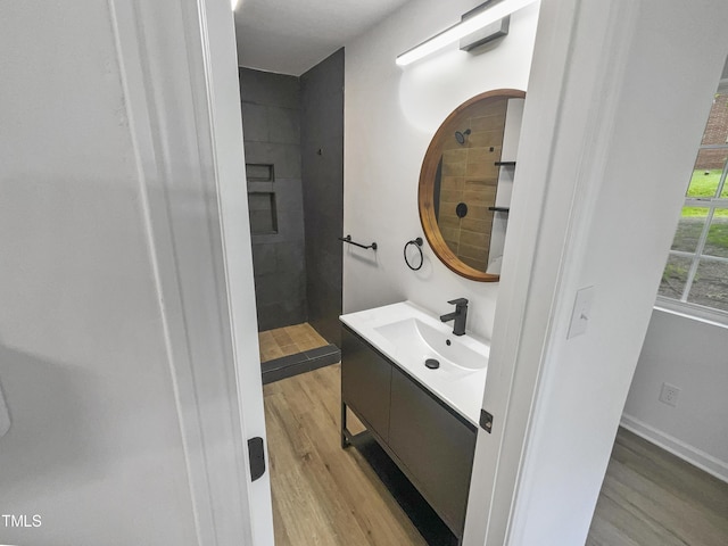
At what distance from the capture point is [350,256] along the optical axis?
2.47 metres

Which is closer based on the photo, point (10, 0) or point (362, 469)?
point (10, 0)

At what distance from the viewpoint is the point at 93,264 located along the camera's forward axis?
30 cm

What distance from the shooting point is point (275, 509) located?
4.89 feet

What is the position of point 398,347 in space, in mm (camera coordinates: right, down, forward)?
(158, 340, 1446)

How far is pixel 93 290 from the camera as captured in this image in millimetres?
306

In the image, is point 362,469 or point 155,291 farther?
point 362,469

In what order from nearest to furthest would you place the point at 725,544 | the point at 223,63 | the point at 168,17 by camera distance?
the point at 168,17
the point at 223,63
the point at 725,544

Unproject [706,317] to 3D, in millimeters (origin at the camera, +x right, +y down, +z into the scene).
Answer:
(1872, 245, 1730)

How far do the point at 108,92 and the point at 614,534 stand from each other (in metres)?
2.19

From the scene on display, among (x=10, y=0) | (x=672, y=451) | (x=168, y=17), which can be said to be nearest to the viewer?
(x=10, y=0)

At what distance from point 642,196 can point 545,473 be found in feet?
2.54

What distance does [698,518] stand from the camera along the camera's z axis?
4.82 feet

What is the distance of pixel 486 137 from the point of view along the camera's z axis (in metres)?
1.37

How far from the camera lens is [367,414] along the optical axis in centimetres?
162

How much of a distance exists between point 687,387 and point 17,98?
269 cm

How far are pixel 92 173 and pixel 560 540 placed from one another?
1604 mm

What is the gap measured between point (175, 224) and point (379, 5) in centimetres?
188

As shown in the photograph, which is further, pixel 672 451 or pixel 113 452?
pixel 672 451

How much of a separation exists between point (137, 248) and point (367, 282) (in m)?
1.99

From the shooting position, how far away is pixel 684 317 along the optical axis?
5.79ft

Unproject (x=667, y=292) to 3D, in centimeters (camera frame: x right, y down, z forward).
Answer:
(184, 12, 192)

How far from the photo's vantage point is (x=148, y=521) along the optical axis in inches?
15.2
